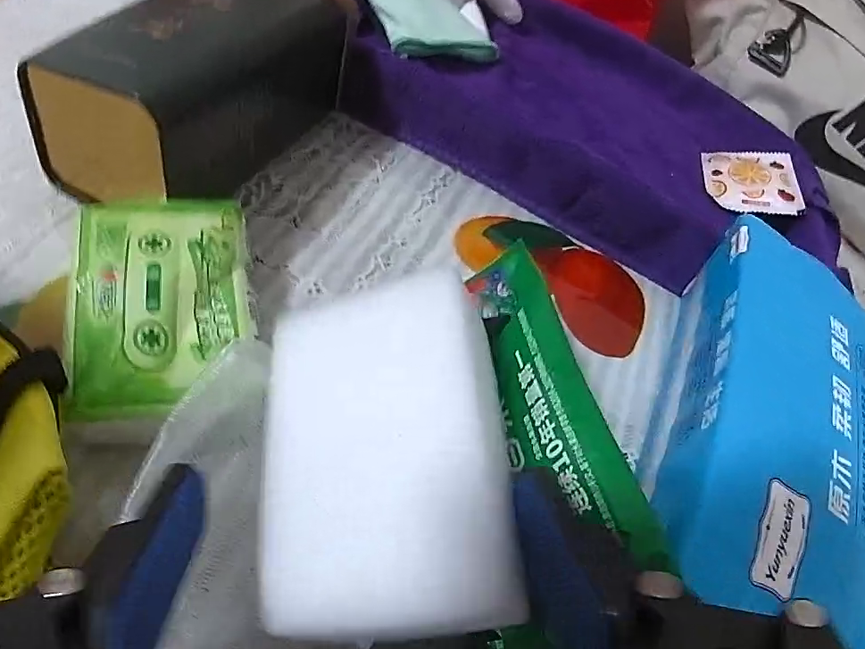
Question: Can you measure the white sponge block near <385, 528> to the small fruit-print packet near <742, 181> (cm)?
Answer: 30.7 centimeters

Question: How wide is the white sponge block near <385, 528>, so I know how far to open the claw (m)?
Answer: 0.050 meters

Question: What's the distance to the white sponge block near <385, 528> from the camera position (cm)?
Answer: 9.8 centimeters

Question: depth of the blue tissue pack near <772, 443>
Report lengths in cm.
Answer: 11.0 centimeters

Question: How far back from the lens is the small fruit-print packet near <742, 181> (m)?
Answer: 0.263 meters

